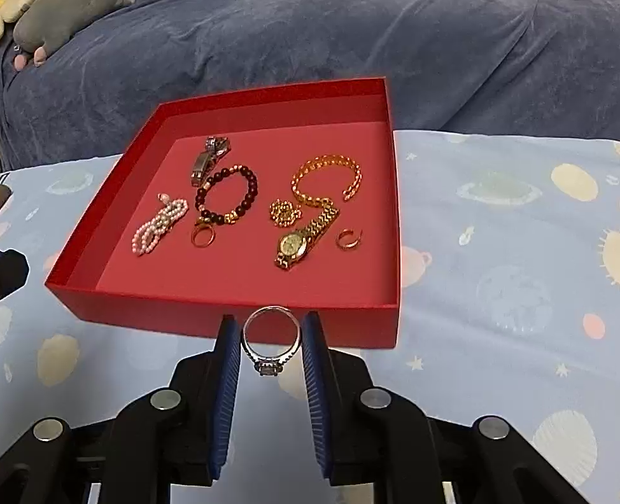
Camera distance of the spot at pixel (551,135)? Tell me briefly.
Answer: Approximately 670 mm.
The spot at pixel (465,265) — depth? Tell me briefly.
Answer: Roughly 252 mm from the viewpoint.
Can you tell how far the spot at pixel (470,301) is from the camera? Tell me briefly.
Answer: 235 mm from the camera.
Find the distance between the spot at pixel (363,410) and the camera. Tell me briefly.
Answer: 78 mm.
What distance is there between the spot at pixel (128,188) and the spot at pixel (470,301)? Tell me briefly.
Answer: That's roughly 302 mm.
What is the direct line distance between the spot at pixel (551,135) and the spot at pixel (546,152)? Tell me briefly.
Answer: It's about 477 mm.
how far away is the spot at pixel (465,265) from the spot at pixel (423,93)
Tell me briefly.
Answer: approx 546 mm
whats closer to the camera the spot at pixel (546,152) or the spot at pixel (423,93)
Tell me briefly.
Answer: Looks like the spot at pixel (546,152).
